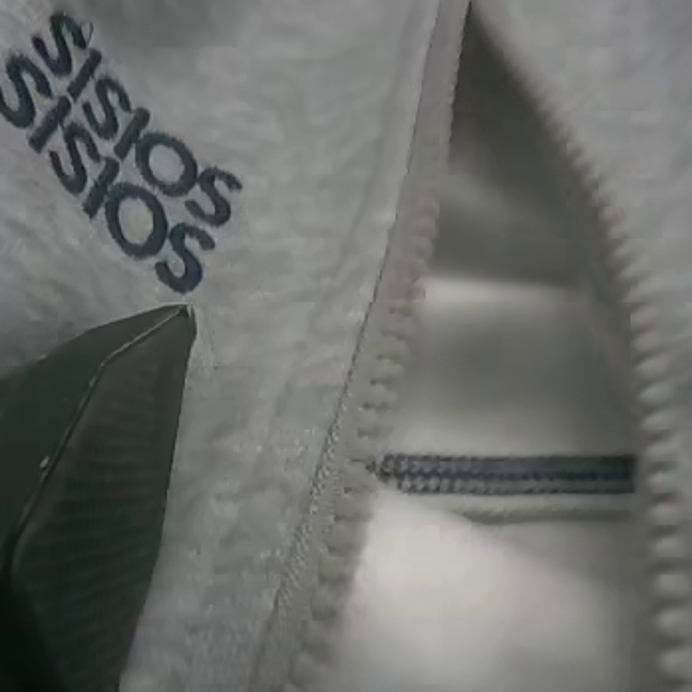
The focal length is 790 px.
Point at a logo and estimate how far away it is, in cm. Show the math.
Location: (122, 166)
Opposite edges: (23, 54), (211, 247)
Size in the image = √((211 - 23)² + (247 - 54)²) = 269 px
Physical size ≈ 3.6 cm
Distance from the camera = focal length × physical size / size in the image = 790 × 3.6 / 269 = 10.6 cm
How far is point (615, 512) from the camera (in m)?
0.100
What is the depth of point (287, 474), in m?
0.096
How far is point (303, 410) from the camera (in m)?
0.101
